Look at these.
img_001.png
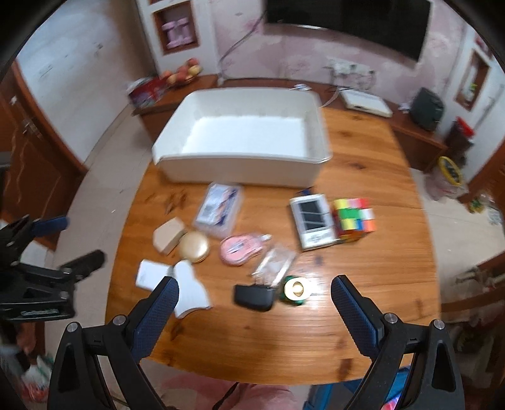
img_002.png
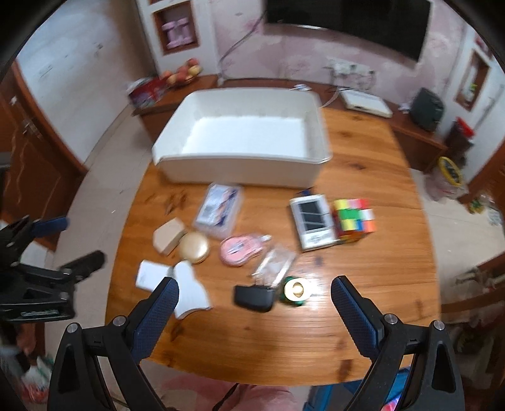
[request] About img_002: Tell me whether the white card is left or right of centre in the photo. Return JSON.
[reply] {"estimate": "left"}
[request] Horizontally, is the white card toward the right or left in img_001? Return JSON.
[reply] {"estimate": "left"}
